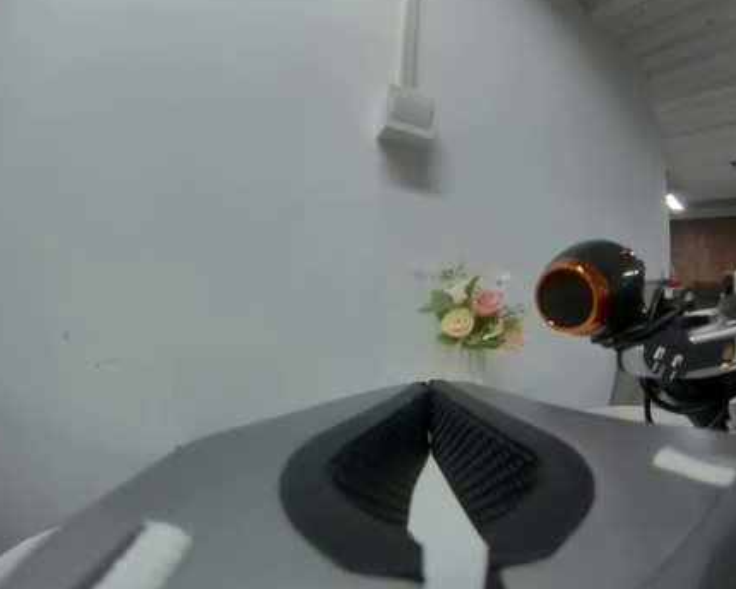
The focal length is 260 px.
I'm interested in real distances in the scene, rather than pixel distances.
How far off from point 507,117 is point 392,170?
332 mm

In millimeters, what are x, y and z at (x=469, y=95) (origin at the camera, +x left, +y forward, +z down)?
(-196, 404, -407)

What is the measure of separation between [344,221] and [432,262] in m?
0.163

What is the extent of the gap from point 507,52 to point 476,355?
72.2cm

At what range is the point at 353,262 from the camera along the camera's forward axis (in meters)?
0.388

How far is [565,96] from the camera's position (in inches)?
19.36

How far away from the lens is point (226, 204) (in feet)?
1.071

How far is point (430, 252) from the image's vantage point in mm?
423

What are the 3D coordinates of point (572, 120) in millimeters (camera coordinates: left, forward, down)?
(-593, 507, -510)

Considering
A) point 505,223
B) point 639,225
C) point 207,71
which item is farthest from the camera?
point 639,225

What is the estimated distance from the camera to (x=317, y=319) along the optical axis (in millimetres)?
383

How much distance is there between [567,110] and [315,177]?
2.500ft

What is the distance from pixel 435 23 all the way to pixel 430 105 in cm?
26.9

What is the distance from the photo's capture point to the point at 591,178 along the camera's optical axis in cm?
55.4

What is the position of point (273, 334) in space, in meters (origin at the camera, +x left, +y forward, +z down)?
(0.135, 0.367, 0.058)

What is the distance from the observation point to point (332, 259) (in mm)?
379

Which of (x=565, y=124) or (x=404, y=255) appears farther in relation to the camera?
(x=565, y=124)

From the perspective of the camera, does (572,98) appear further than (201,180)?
Yes

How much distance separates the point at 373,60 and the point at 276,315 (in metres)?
0.452

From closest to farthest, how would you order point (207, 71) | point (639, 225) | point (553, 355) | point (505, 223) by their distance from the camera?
point (207, 71) < point (505, 223) < point (553, 355) < point (639, 225)

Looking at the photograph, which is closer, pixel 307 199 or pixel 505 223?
pixel 307 199

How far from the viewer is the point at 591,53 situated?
529 mm

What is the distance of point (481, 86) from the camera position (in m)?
0.410
